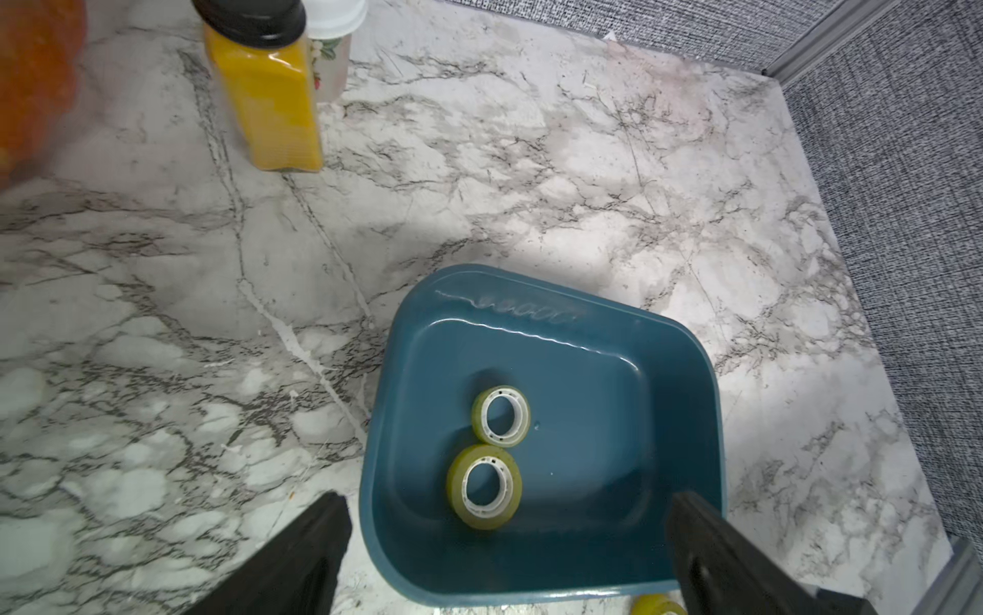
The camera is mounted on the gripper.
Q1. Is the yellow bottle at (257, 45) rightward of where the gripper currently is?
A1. No

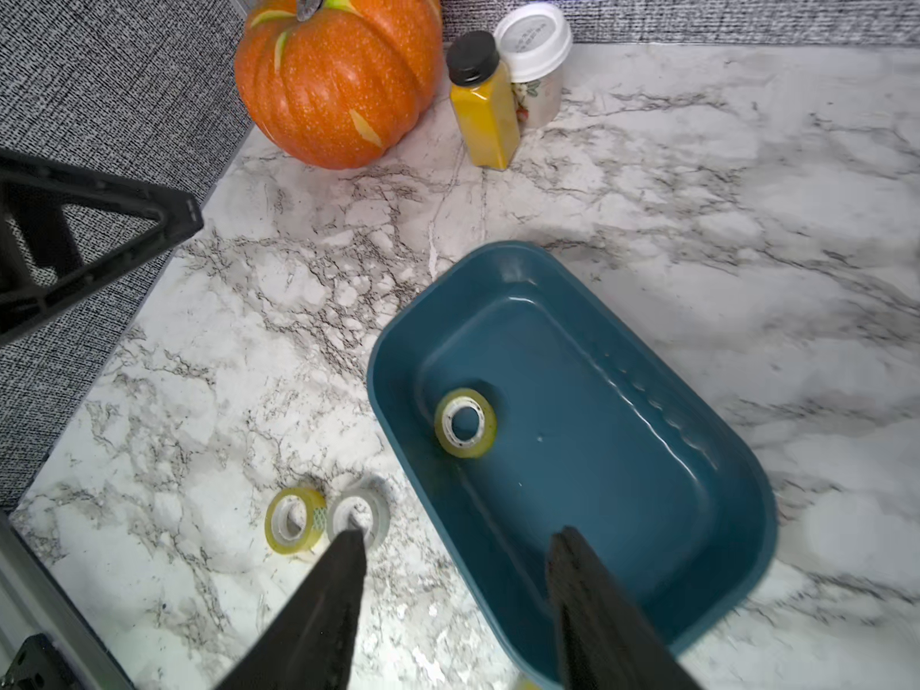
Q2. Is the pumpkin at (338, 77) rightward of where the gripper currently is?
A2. No

